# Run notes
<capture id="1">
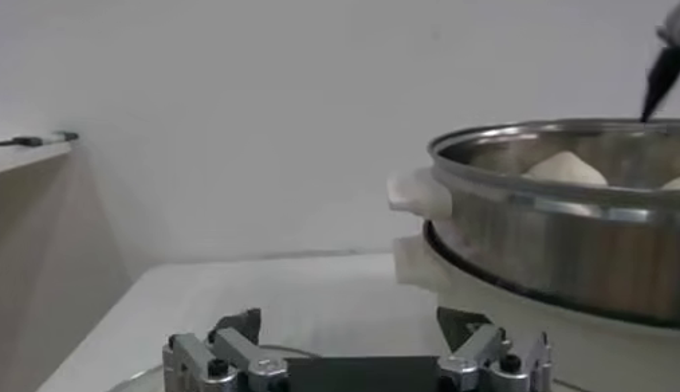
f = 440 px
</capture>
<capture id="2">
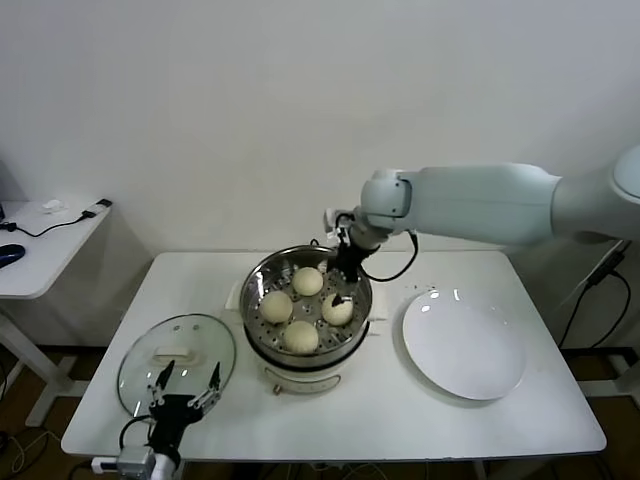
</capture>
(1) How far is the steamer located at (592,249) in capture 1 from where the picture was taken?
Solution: The depth is 24.2 cm.
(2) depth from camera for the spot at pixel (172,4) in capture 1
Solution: Close to 63.6 cm.
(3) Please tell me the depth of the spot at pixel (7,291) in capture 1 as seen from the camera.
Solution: Close to 75.6 cm.
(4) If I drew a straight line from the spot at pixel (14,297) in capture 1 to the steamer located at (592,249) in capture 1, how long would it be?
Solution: Best guess: 90.2 cm.
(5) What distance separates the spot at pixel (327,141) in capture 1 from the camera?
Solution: Close to 69.1 cm.
